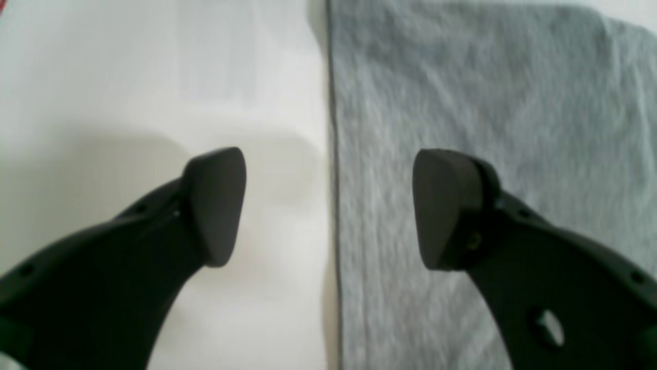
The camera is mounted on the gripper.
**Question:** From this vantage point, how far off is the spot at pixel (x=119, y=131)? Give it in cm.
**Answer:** Approx. 14.4 centimetres

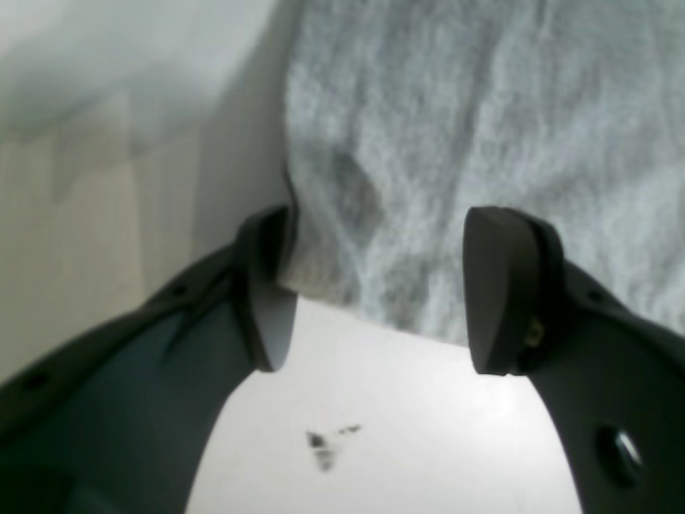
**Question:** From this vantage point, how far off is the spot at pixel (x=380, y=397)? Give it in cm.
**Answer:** Approx. 12.8 centimetres

